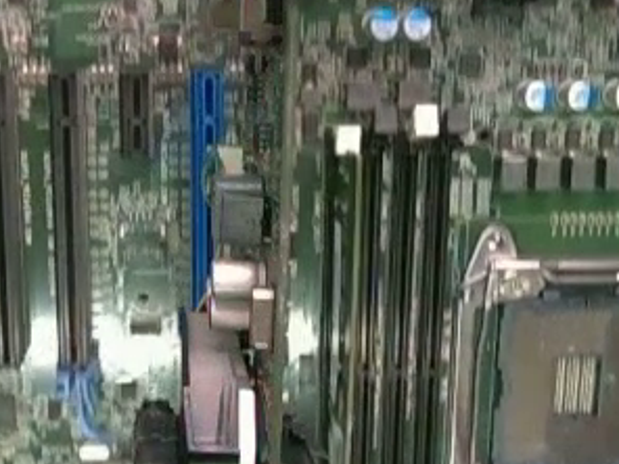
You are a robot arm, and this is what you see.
1. Which one is farther, camera-wise: the surface at (1, 3) or the gpu at (220, 414)?
The surface at (1, 3)
2. The surface at (410, 207) — depth?
9.9 inches
3. Let me know the depth of the surface at (297, 366).
10.3 inches
